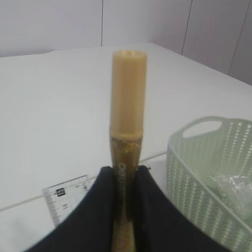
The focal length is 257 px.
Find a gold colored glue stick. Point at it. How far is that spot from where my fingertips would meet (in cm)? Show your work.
Where the fingertips would meet: at (124, 185), depth ≈ 12.0 cm
Gold colored glue stick: at (128, 126), depth ≈ 9.8 cm
Forward = object depth − fingertip depth = 9.8 − 12.0 = -2.2 cm
Right of the fingertips ≈ 0.1 cm
Down from the fingertips ≈ -2.8 cm
Straight-line distance = √(forward² + right² + down²) = √((-2.2)² + 0.1² + (-2.8)²) = 3.6 cm
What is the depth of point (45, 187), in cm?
34.4
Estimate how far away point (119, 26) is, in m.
0.908
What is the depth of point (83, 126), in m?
0.475
